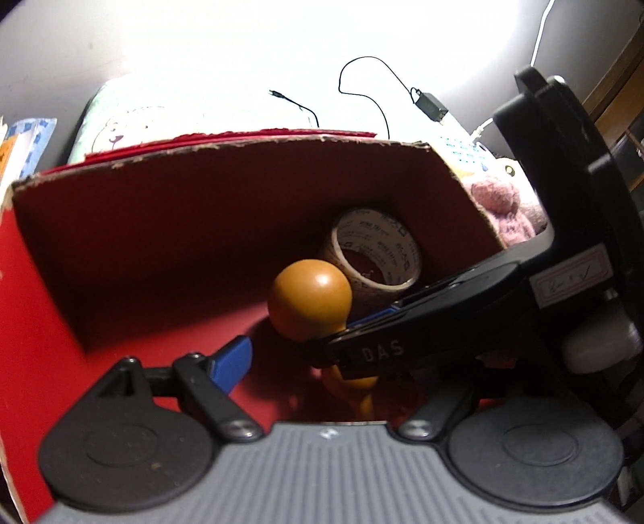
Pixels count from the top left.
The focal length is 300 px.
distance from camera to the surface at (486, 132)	34.4 inches
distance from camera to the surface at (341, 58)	19.5 inches
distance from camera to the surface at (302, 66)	18.9 inches
